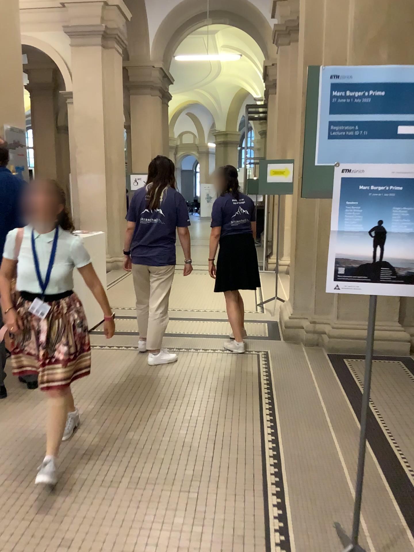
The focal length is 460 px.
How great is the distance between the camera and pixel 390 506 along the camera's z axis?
213 centimetres

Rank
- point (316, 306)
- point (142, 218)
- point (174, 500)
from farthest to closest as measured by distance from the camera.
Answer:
point (316, 306)
point (142, 218)
point (174, 500)

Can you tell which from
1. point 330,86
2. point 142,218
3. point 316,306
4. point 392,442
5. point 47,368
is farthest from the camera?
point 316,306

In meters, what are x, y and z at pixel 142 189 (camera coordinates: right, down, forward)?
(-0.51, -0.64, 3.70)

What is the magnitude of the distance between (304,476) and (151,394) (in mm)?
1307

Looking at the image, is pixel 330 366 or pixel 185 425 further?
pixel 330 366

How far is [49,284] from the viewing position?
7.64 feet

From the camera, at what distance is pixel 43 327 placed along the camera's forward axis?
2344 millimetres

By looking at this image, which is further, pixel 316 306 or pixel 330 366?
pixel 316 306

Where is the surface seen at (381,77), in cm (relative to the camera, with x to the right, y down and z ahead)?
(54, -59, 141)

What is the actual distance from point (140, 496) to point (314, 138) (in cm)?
179

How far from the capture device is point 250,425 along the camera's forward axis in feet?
9.36

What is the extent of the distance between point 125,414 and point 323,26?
3.67 metres

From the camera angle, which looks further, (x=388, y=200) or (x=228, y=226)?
(x=228, y=226)

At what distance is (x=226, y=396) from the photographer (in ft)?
10.6

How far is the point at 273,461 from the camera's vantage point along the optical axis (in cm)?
248

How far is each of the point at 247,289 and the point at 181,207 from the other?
3.18 ft

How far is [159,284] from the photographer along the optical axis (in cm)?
382

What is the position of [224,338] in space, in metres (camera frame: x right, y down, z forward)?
(0.18, 0.67, 4.49)

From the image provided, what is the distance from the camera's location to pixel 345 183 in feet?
4.83

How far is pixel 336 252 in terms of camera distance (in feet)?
4.90

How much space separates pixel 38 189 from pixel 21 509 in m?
1.47

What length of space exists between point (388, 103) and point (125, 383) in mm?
2726
